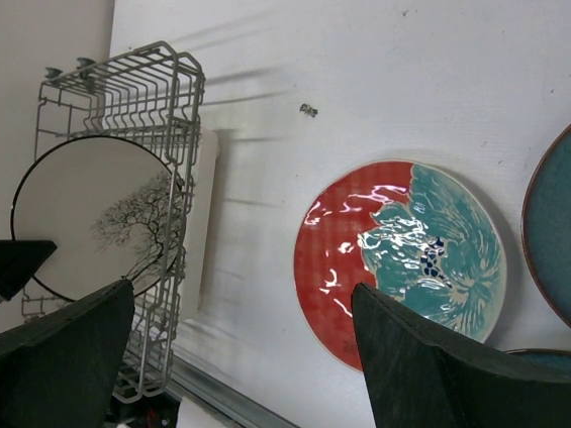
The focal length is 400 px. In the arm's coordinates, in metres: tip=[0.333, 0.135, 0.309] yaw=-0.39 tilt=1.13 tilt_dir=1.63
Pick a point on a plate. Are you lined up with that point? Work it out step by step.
Plate: pixel (396, 226)
Going straight down, the gripper lands at: (463, 281)
Offset right in the picture ≈ -0.062 m
Offset up in the picture ≈ 0.053 m
Picture right, in the arm's axes = (cos(yaw), sin(yaw)) = (cos(-0.39), sin(-0.39)) = (0.925, -0.380)
Picture up, in the arm's axes = (-sin(yaw), cos(yaw)) = (0.380, 0.925)
Move = offset right · picture right + offset up · picture up = -0.062 · (0.925, -0.380) + 0.053 · (0.380, 0.925) = (-0.037, 0.073) m
New position = tip + move = (0.333, 0.135) + (-0.037, 0.073) = (0.296, 0.208) m
Length of the move = √((-0.037)² + 0.073²) = 0.082 m
Lined up (within 0.02 m)? 0.082 ≥ 0.02, so no
